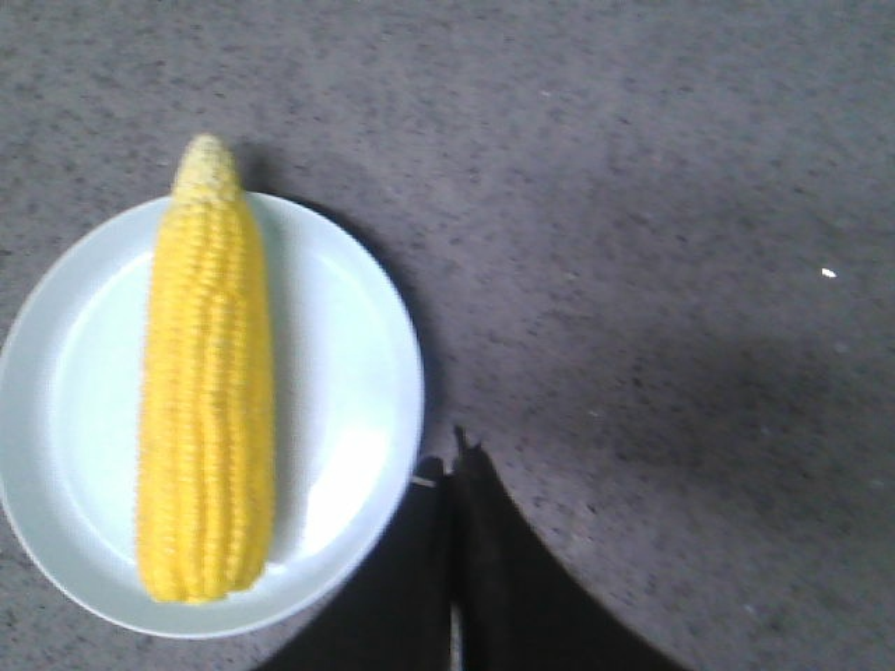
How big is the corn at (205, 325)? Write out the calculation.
Physical size: about 17.9 cm
Endpoints: (205, 136), (205, 600)
Size in pixels = 600 - 136 = 464 px
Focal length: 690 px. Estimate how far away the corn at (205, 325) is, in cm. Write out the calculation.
Depth = focal length * physical size / size in pixels = 690 * 17.9 / 464 = 26.6 cm
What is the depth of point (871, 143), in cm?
28.7
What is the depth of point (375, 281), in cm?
28.4
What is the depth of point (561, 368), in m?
0.29
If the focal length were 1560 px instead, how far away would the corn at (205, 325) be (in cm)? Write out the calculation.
Depth = focal length * physical size / size in pixels = 1560 * 17.9 / 464 = 60.2 cm
